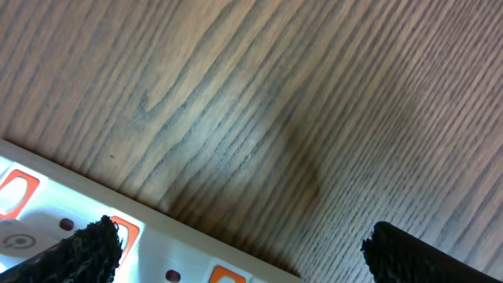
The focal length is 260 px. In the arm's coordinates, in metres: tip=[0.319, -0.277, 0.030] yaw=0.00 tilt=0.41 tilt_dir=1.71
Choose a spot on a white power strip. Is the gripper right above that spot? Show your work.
White power strip: pixel (48, 195)
Where the gripper would land: (253, 205)
Gap right in the image ≈ -0.096 m
Gap up in the image ≈ 0.008 m
Image right, in the arm's axes = (cos(yaw), sin(yaw)) = (cos(0.00), sin(0.00)) = (1.000, 0.000)
Image up, in the arm's axes = (-sin(yaw), cos(yaw)) = (0.000, 1.000)
Move = gap right · image right + gap up · image up = -0.096 · (1.000, 0.000) + 0.008 · (0.000, 1.000) = (-0.096, 0.008) m
New position = tip + move = (0.319, -0.277) + (-0.096, 0.008) = (0.223, -0.269) m
Distance to move = √((-0.096)² + 0.008²) = 0.096 m
Lined up (within 0.02 m)? 0.096 ≥ 0.02, so no
